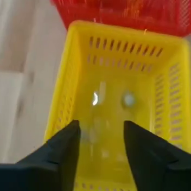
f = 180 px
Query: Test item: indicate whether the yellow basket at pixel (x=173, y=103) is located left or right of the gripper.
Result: Right
